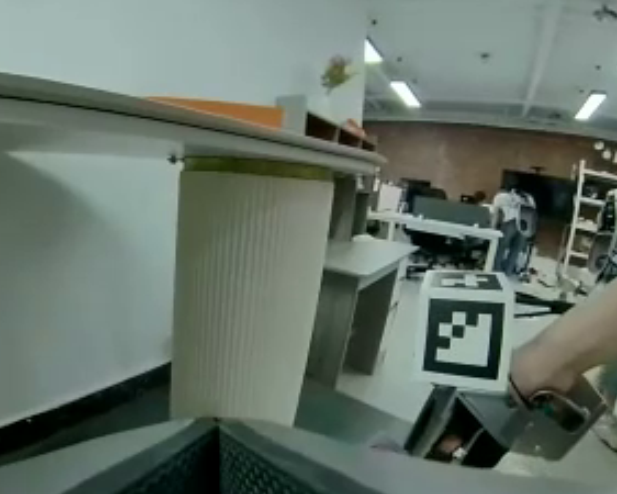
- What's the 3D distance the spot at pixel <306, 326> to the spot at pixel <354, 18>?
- 72.4 inches.
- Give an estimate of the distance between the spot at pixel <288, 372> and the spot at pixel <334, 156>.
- 15.7 inches.
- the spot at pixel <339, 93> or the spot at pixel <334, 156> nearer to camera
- The spot at pixel <334, 156>.
